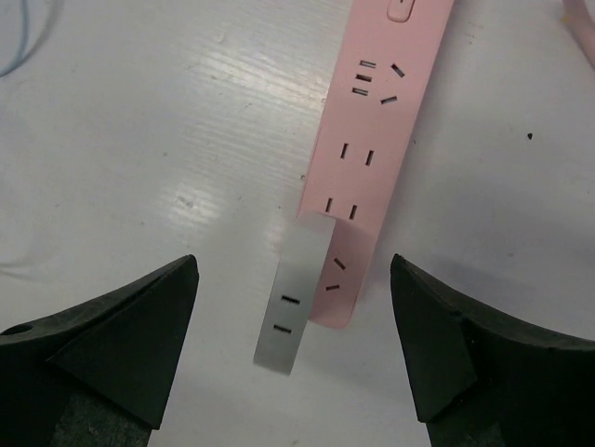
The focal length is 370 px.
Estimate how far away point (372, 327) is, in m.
0.223
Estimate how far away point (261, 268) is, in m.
0.230
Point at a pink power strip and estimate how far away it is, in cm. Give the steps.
Position in the image: (393, 36)
Opposite edges: (316, 139), (400, 166)
Apparent size = √((400 - 316)² + (166 - 139)²) = 88 px
True size ≈ 4.3 cm
Distance = focal length × true size / apparent size = 370 × 4.3 / 88 = 18.1 cm
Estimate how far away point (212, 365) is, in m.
0.249
